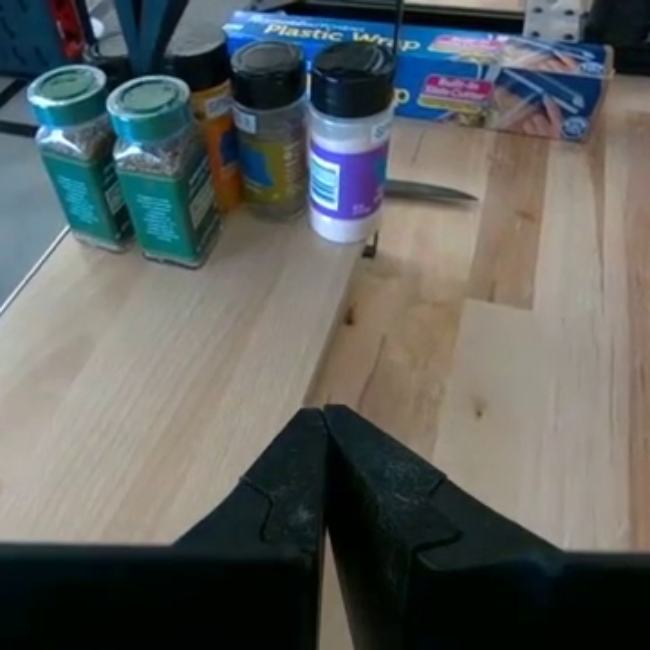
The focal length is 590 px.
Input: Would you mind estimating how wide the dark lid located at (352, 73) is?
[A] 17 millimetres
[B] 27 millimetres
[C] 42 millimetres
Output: [C]
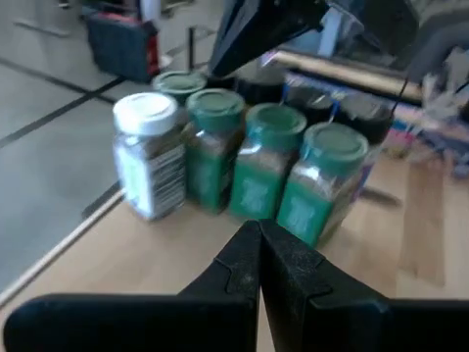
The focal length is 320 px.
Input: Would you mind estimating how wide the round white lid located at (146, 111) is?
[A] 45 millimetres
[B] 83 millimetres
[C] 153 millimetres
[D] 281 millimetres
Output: [A]
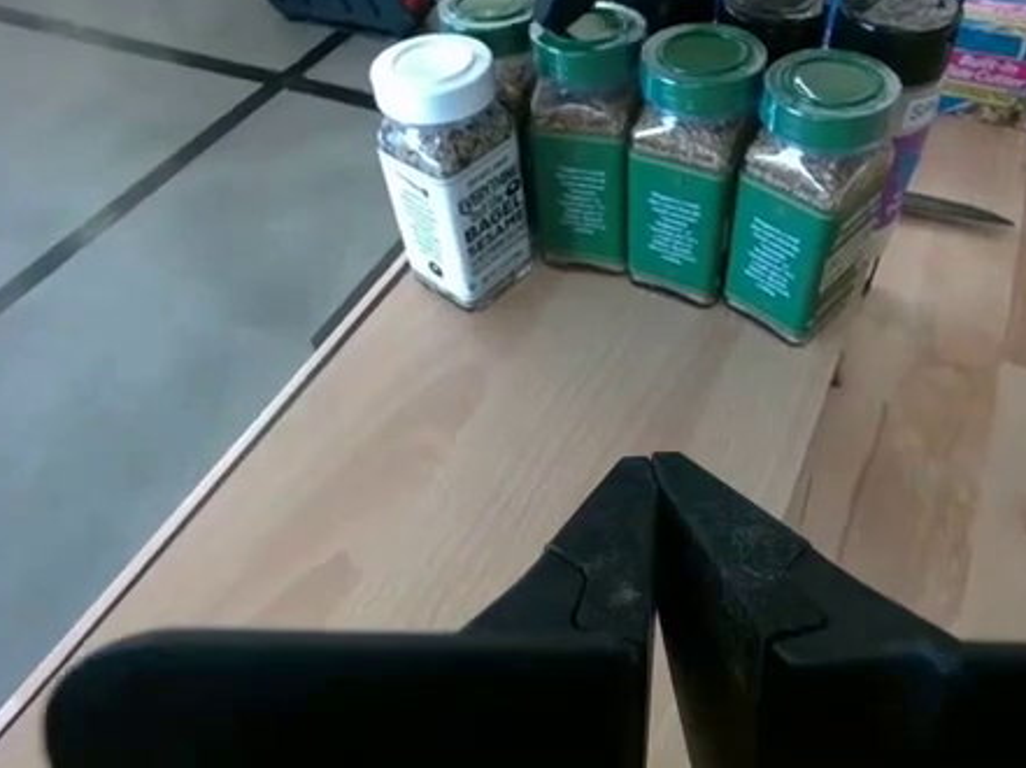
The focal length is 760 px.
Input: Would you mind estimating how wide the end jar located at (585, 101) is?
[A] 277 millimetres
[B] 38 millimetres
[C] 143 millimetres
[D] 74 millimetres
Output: [B]
